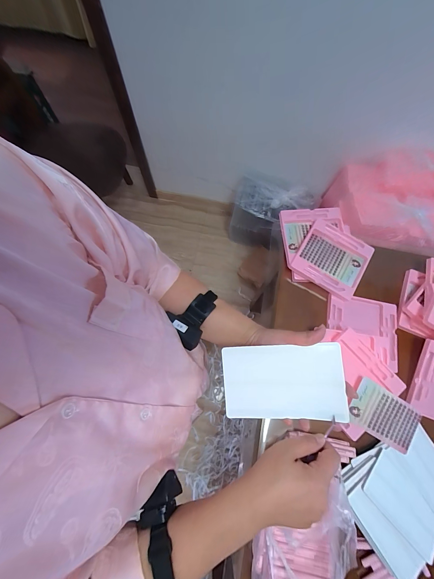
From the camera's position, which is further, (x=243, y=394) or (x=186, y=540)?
(x=243, y=394)

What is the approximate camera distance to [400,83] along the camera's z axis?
735 millimetres

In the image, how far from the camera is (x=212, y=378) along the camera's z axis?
1391mm

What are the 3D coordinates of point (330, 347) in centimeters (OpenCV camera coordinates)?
(16.4, 8.3, 35.3)

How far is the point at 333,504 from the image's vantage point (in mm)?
471

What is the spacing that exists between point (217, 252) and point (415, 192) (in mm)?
1045

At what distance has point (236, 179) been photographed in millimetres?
1336

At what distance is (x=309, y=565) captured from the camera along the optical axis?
0.49 meters

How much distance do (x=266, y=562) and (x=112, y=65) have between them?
5.271ft

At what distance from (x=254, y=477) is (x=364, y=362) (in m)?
0.46

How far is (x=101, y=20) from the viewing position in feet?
2.76

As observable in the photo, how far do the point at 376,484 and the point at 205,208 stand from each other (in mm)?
1654

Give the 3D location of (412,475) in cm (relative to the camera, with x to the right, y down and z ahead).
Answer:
(45.1, 42.7, 56.4)

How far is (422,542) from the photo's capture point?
512 mm

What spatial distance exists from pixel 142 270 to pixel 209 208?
1533mm

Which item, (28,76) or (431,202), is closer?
(431,202)

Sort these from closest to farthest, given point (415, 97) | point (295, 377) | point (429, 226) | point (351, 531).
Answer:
point (295, 377)
point (351, 531)
point (415, 97)
point (429, 226)

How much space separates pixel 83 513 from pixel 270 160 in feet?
4.08

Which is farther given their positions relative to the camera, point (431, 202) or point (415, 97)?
point (431, 202)

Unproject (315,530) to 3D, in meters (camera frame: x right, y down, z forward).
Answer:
(0.189, 0.462, 0.471)

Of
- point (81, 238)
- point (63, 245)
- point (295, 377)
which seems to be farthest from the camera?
point (295, 377)

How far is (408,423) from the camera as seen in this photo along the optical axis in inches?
23.23

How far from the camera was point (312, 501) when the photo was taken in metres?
0.28
